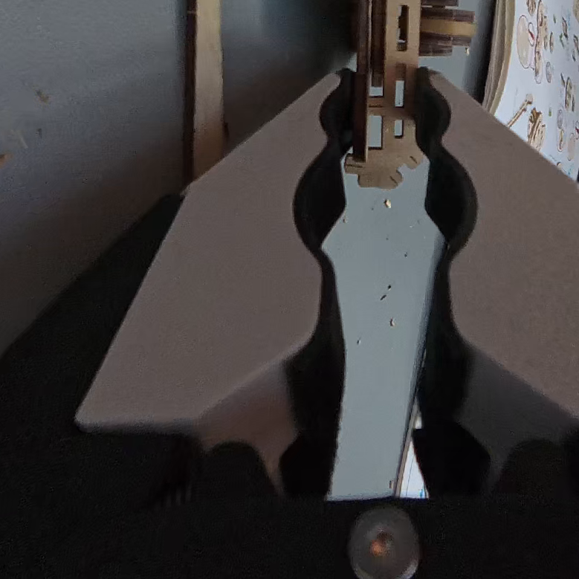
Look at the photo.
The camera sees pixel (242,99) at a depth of 12.6 cm.
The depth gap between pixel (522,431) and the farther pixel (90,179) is 3.5 cm.
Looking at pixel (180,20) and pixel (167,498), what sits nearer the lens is pixel (167,498).
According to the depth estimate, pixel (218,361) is 7.7 cm from the camera.
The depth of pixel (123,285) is 8.7 cm.
